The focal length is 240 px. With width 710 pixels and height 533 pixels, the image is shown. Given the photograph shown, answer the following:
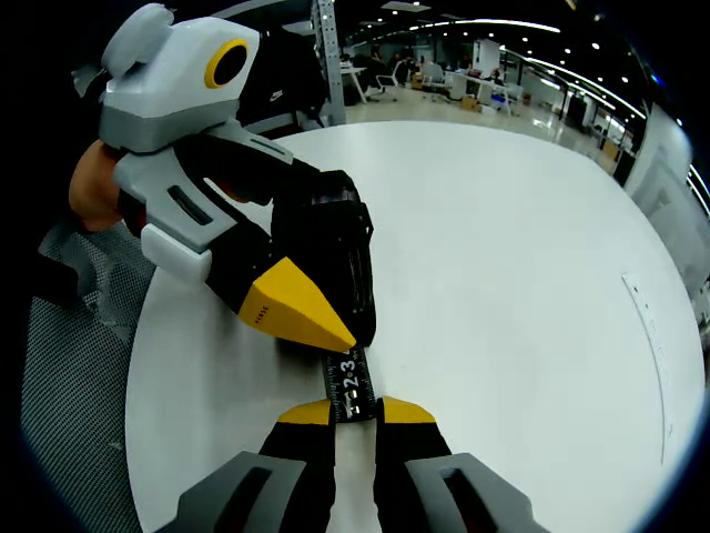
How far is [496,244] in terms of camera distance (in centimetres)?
17.7

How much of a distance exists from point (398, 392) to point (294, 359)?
0.067 meters

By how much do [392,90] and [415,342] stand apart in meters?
4.792

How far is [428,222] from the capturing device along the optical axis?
0.638 feet

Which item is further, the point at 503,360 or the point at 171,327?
the point at 171,327

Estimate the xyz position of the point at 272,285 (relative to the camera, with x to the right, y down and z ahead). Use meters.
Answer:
(-0.033, 0.001, 0.088)

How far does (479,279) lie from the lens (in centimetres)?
16.0

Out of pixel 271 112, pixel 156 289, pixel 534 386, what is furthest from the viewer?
pixel 271 112

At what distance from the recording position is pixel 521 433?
97 mm

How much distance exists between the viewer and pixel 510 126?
2.372 m

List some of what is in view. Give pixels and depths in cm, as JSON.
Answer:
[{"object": "tape measure", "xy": [351, 386], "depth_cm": 10.7}]

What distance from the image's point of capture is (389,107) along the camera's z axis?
264.7 cm

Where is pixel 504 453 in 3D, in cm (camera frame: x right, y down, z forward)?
(8.9, 10.4, 9.3)

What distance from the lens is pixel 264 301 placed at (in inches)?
3.39

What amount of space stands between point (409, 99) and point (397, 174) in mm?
4013

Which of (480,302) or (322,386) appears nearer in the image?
(322,386)

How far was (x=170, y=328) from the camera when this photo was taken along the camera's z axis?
0.155 metres

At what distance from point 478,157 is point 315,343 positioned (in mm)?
330
